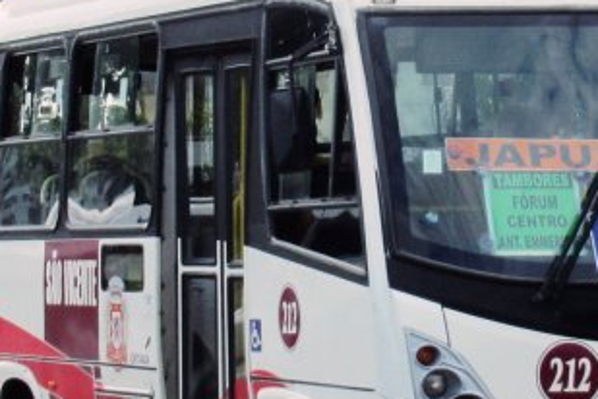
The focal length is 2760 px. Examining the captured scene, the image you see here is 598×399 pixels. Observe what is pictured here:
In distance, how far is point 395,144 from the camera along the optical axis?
37.0 feet

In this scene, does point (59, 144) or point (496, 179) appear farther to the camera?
point (59, 144)

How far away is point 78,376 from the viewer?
14.7 meters

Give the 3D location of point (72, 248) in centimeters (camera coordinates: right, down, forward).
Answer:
(-120, 26, 1473)

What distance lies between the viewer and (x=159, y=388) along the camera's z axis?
13.5 metres

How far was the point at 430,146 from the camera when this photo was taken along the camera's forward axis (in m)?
11.3

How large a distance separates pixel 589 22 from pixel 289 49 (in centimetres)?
138

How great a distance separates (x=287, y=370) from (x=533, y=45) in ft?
5.82

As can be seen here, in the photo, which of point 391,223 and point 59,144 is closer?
point 391,223

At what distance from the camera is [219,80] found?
13.0 m

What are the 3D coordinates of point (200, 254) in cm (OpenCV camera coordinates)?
(-47, 26, 1318)

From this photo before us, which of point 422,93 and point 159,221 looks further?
point 159,221

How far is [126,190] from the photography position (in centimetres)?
1404

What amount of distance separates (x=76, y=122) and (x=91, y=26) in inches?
21.5

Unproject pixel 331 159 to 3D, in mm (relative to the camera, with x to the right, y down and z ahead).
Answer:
(139, -167, 11672)

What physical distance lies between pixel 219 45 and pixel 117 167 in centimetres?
145

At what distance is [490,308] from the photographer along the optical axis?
35.9 ft

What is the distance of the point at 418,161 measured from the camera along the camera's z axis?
37.0ft

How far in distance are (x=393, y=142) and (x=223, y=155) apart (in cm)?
177

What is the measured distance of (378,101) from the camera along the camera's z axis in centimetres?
1135

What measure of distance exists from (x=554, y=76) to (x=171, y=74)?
2665 millimetres
